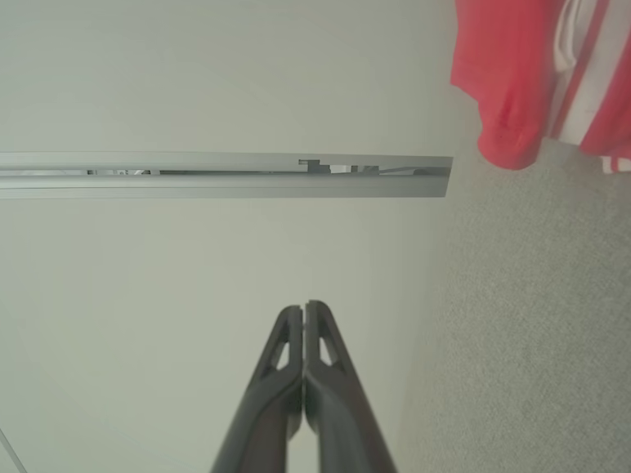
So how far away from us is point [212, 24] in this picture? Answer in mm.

Roughly 588 mm.

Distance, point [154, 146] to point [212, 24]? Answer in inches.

Roughly 7.9 in.

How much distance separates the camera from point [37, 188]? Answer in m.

Roughly 0.675 m.

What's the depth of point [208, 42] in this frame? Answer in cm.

Roughly 59.8 cm.

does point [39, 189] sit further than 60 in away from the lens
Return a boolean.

False

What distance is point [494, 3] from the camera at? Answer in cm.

Roughly 20.4 cm.

